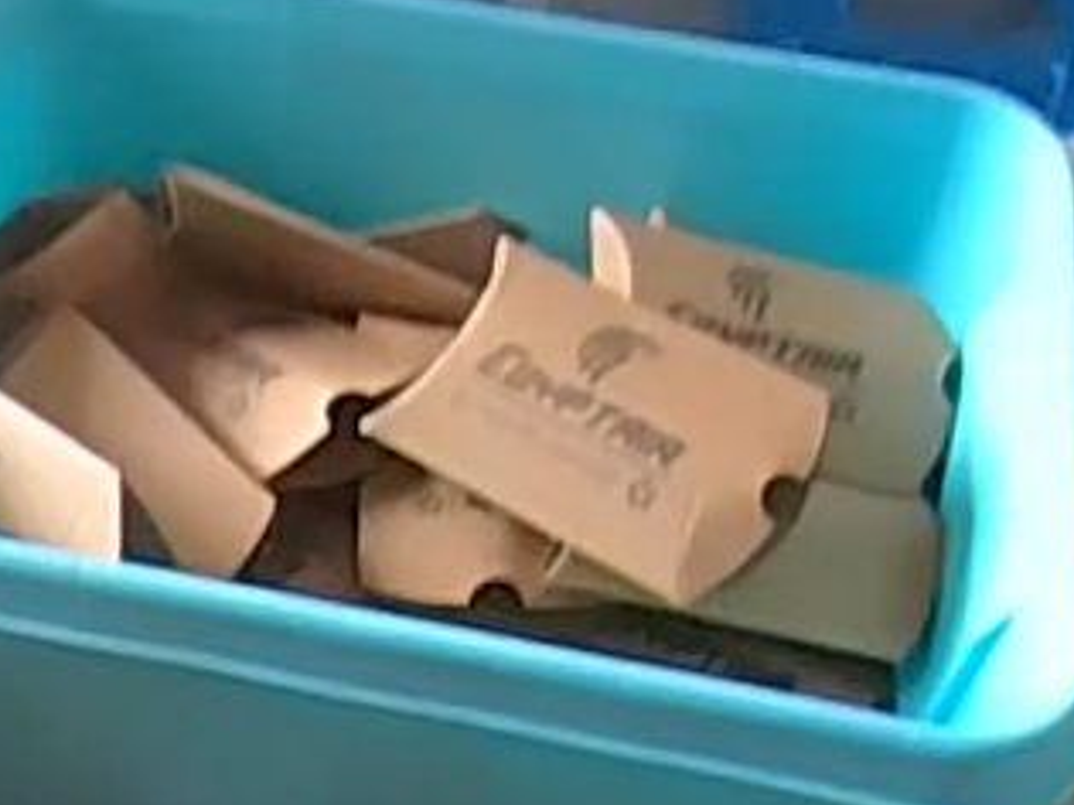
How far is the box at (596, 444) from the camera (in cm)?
41.3
